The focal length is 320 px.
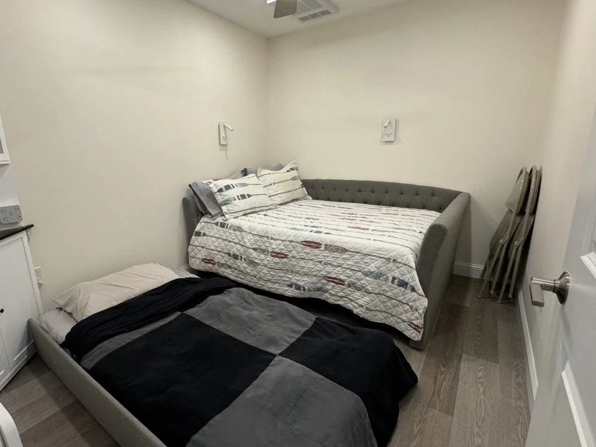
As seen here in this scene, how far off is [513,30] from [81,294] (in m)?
3.88

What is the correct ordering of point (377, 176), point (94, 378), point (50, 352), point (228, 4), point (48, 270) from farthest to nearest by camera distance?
point (377, 176), point (228, 4), point (48, 270), point (50, 352), point (94, 378)

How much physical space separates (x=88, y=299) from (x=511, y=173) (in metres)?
3.51

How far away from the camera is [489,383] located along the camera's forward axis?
1806 mm

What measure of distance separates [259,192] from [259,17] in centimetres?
182

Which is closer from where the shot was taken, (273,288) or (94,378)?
(94,378)

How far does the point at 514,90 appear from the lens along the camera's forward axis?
111 inches

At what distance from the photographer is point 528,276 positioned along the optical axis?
2.43 m

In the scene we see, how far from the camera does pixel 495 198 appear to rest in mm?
3045

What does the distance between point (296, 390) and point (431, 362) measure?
1072 millimetres

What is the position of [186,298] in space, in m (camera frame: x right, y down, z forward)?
(-0.71, 0.48, 1.96)

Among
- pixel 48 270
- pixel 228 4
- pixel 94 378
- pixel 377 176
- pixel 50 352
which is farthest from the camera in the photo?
pixel 377 176

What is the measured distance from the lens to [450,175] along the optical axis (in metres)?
3.18

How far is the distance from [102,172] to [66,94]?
56 centimetres

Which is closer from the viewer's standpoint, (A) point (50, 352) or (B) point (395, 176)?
(A) point (50, 352)

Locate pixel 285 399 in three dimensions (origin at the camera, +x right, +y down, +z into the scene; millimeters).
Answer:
(-52, 686, 1233)

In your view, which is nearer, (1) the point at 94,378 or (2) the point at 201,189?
(1) the point at 94,378

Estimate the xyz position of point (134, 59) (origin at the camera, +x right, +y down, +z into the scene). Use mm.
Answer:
(-1316, -1315, 2458)

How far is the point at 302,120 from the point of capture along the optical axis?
3.88m

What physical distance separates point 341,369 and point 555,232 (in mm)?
1297

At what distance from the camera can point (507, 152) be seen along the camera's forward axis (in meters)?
2.93

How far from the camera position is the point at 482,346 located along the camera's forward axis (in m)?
2.13

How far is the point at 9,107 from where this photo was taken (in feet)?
5.86
